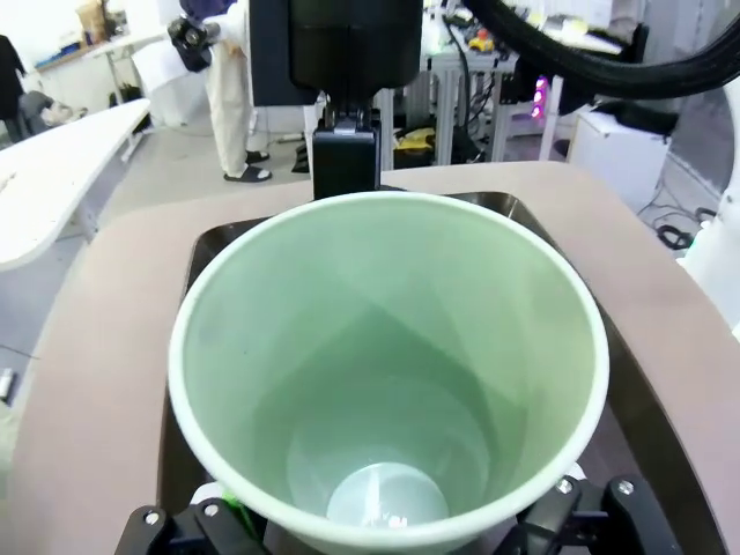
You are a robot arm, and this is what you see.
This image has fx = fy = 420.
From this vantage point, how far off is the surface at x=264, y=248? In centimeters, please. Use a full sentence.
Relative to the camera, the surface at x=264, y=248 sits at a depth of 11.5 centimeters.
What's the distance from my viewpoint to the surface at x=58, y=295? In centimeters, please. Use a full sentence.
The camera sees the surface at x=58, y=295 at a depth of 162.7 centimeters.
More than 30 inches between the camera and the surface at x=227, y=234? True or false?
False.
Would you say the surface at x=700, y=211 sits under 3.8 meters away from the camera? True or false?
True.
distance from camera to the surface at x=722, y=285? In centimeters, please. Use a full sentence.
Measured from the camera, the surface at x=722, y=285 is 40.7 centimeters away.
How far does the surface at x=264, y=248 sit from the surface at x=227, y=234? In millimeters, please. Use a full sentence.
As the crow flies, the surface at x=227, y=234 to the surface at x=264, y=248 is 249 millimeters.
